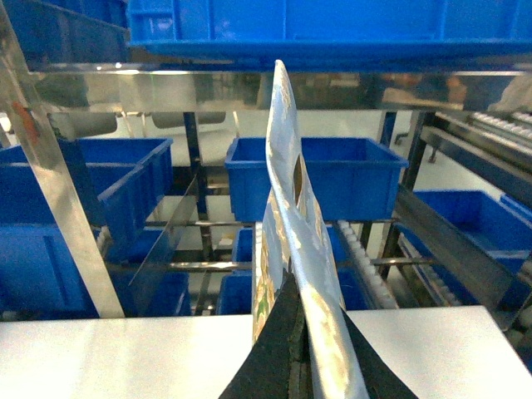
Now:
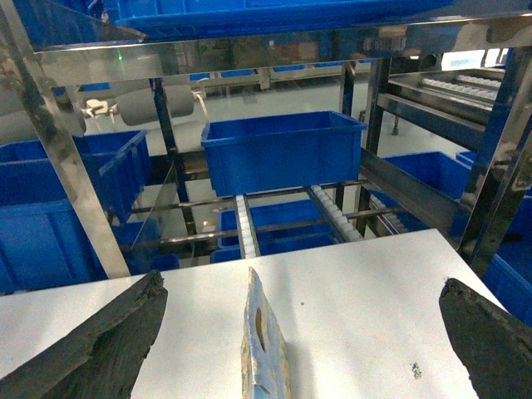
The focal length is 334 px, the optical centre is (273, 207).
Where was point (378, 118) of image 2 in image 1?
[419, 152]
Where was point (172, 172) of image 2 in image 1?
[193, 186]
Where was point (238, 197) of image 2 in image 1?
[257, 225]
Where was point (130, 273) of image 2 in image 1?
[124, 314]
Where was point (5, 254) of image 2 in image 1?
out of view
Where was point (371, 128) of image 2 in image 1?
[411, 161]
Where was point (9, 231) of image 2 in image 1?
[3, 250]
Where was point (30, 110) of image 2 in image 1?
[22, 135]
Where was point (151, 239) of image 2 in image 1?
[159, 262]
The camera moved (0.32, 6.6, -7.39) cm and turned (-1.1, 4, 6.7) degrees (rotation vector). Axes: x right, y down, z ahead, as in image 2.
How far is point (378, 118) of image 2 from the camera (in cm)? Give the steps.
Match in image 1: (419, 152)
Lens distortion: small
With the camera's turn undone = (419, 152) rotated by (1.1, -4, -6.7) degrees = (385, 132)
Parallax in y = 132 - 118 = 14 px
Pixels from centre = 132 - 207 = -75 px
Depth = (focal length * move down - pixels from centre * move ahead) / parallax = (334 * 6.6 - (-75) * (-7.39)) / 14 = (2204.4 - 554.25) / 14 = 1650.15 / 14 = 117.9 cm
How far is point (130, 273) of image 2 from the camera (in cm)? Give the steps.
Match in image 1: (124, 314)
Lens distortion: small
With the camera's turn undone = (124, 314) rotated by (1.1, -4, -6.7) degrees = (110, 329)
Parallax in y = 329 - 273 = 56 px
Pixels from centre = 329 - 207 = 122 px
Depth = (focal length * move down - pixels from centre * move ahead) / parallax = (334 * 6.6 - 122 * (-7.39)) / 56 = (2204.4 - (-901.58)) / 56 = 3105.98 / 56 = 55.5 cm
